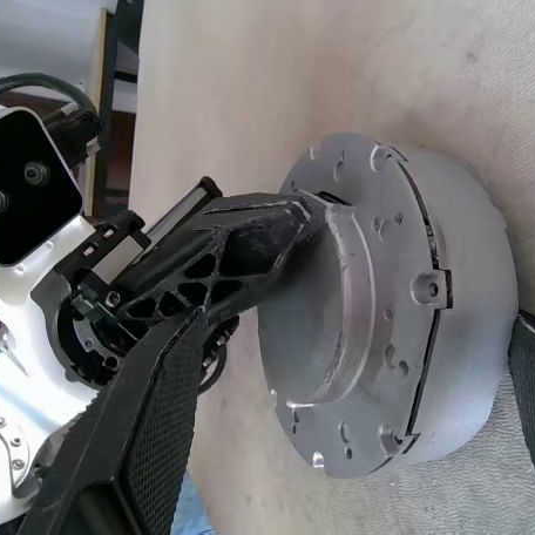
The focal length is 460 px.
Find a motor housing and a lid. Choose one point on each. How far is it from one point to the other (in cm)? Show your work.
Motor housing: at (472, 279), depth ~ 9.2 cm
Lid: at (366, 279), depth ~ 10.4 cm
Difference in the image plane ~ 1.9 cm
Depth difference = 10.4 - 9.2 = 1.2 cm
Straight-line distance = sqrt(difference in the image plane**2 + depth difference**2) = sqrt(1.9**2 + 1.2**2) = 2.2 cm
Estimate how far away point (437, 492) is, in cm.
12.8
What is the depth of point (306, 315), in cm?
12.6
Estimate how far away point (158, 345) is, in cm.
8.3
